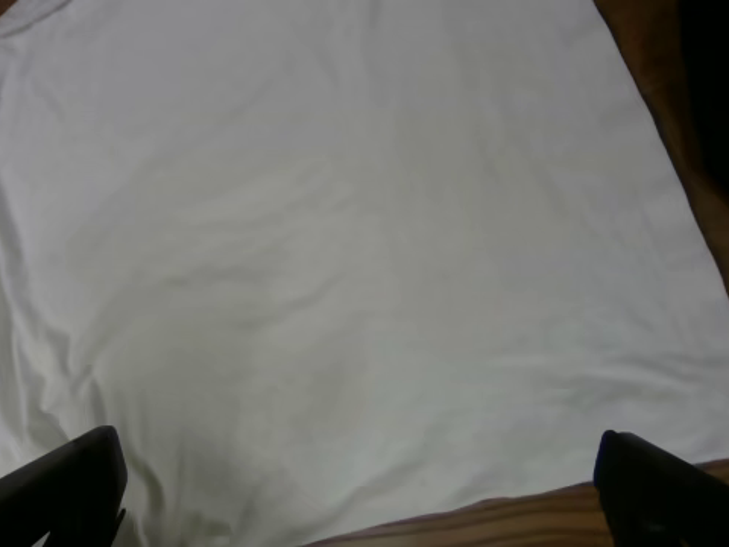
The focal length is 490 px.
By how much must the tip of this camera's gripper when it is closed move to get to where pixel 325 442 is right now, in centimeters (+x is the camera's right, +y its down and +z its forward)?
(-2.9, 9.0, 26.7)

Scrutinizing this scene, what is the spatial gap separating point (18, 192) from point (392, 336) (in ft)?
1.143

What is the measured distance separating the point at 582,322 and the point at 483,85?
5.79 inches

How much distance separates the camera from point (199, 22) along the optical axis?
0.331 meters

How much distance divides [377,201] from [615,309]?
15.3 centimetres

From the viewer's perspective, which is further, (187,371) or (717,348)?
(187,371)

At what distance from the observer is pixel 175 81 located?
347mm

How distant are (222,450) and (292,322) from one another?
13.4cm

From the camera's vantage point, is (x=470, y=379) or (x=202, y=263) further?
(x=202, y=263)

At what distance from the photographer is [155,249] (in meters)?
0.382

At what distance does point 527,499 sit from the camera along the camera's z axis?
12.46 inches

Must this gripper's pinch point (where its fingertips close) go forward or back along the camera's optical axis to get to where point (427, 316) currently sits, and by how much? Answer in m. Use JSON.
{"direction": "forward", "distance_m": 0.220}

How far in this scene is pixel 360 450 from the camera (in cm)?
35.3

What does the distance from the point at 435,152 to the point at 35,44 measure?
0.330 metres

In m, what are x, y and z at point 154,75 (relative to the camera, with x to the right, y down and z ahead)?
(-0.150, -0.142, 0.352)

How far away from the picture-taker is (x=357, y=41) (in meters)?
0.297

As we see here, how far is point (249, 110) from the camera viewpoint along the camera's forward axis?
1.084 ft

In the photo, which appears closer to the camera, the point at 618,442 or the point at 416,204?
the point at 618,442

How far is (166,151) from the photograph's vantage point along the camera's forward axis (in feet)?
1.184

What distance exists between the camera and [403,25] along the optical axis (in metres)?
0.286

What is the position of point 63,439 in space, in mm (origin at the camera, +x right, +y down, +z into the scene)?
(-286, 158, 467)

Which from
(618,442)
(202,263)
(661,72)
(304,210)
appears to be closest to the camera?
(618,442)

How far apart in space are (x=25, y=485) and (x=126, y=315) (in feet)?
1.211

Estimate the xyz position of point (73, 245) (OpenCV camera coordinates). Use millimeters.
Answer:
(-243, -23, 412)

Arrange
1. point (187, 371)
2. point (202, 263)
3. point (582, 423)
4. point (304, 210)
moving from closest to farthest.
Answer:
point (582, 423)
point (304, 210)
point (202, 263)
point (187, 371)

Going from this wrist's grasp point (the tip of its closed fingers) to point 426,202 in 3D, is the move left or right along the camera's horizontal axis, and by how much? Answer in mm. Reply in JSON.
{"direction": "right", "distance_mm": 37}

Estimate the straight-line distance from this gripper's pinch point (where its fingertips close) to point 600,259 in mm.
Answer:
225
